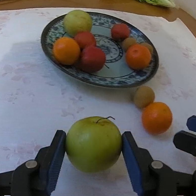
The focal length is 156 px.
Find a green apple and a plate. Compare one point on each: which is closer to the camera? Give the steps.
Green apple: pixel (93, 145), depth ≈ 9.8 cm
Plate: pixel (99, 81), depth ≈ 17.9 cm
Compare the depths: 9.8 < 17.9
Closer: green apple
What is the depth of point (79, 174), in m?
0.13
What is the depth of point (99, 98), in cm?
17.9
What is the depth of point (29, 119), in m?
0.15
